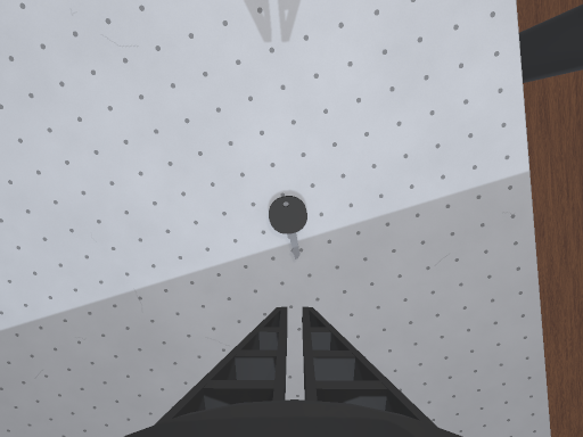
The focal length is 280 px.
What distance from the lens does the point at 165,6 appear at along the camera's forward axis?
0.17 m

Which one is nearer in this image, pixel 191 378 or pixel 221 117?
pixel 221 117

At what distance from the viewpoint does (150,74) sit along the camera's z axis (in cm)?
17.7

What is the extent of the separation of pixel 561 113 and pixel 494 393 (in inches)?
48.53

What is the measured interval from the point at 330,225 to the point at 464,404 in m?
0.21

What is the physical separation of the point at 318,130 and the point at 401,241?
10.2 centimetres

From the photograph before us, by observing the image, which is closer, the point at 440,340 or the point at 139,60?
the point at 139,60

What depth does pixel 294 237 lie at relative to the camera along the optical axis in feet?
0.68

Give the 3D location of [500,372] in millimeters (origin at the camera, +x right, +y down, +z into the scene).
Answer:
(182, 134, 245)

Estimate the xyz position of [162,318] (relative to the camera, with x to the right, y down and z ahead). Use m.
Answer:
(-0.104, 0.080, 0.227)

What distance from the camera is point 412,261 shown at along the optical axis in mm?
215

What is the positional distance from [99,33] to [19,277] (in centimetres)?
18.7

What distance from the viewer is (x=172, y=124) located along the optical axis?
7.31 inches

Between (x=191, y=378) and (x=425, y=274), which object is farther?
(x=191, y=378)

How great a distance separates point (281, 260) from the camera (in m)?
0.21

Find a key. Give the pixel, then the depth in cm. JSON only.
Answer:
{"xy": [288, 219], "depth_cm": 20.1}

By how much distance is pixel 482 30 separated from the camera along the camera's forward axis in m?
0.17

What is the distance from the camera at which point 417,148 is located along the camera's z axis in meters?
0.19
